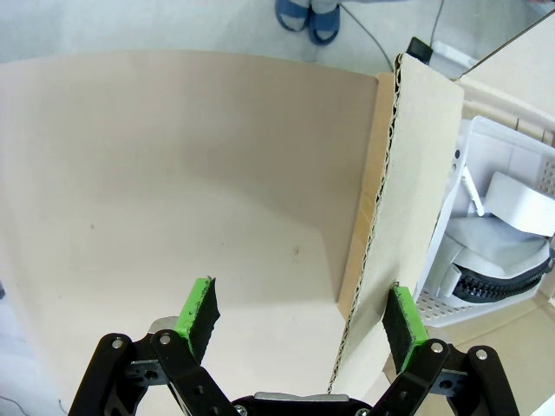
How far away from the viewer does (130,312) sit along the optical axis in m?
0.287

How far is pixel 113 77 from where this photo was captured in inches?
7.88

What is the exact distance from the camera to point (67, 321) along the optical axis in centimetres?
27.3

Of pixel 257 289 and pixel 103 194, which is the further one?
pixel 257 289

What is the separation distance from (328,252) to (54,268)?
0.906ft

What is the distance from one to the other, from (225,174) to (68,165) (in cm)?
13.5

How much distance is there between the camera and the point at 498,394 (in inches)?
2.69

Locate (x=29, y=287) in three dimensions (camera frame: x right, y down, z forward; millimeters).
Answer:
(-257, 77, 247)

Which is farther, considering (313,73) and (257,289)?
(257,289)

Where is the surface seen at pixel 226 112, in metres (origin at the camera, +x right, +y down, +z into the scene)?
(-0.040, -0.078, 0.235)

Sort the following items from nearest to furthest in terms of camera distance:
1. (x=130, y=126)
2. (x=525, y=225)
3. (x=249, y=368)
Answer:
1. (x=130, y=126)
2. (x=525, y=225)
3. (x=249, y=368)

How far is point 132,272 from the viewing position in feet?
0.886

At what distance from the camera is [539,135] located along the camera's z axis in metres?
0.322

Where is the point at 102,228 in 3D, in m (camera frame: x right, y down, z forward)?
(-0.153, 0.014, 0.246)

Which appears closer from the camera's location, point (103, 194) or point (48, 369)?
point (103, 194)

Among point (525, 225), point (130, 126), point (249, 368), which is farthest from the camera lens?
point (249, 368)

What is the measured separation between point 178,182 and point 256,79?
104 mm

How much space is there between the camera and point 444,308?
1.086ft

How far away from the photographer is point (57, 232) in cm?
23.5

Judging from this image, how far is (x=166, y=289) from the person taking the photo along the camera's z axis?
0.941 feet

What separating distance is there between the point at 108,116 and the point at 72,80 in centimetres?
4.4

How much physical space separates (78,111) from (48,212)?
0.095 m

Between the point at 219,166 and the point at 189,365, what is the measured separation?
18.5 centimetres
